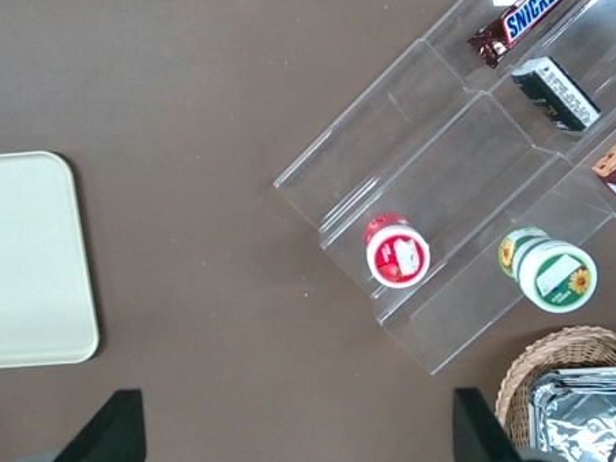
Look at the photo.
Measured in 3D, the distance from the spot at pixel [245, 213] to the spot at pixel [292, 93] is 14.8 centimetres.
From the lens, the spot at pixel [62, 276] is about 66.4 centimetres away.
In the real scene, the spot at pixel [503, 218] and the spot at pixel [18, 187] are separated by 55.5 centimetres, point to point.
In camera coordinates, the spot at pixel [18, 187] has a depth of 64.3 centimetres.
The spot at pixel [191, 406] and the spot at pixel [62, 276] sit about 22.1 centimetres from each other.
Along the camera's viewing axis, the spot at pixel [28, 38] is 60.7 centimetres out.
